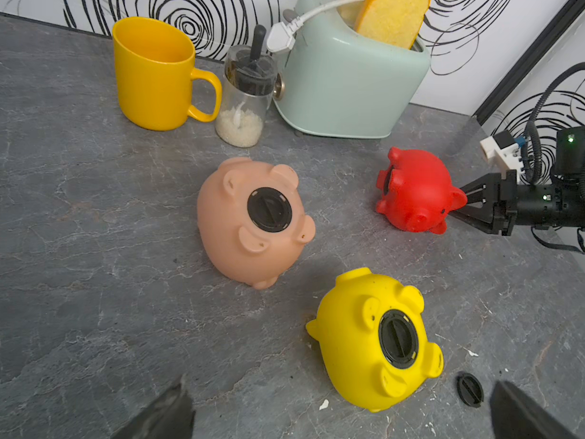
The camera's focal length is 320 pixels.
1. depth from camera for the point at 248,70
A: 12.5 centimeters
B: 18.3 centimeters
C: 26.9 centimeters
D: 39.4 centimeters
D: 39.4 centimeters
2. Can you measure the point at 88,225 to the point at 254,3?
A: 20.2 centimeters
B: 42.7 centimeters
B: 42.7 centimeters
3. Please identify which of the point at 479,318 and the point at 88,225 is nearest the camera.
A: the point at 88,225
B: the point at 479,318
A: the point at 88,225
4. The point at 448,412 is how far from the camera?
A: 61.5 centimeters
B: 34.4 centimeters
B: 34.4 centimeters
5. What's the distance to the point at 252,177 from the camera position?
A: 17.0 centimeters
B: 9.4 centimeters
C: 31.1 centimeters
C: 31.1 centimeters
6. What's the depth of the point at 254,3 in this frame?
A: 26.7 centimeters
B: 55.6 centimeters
B: 55.6 centimeters
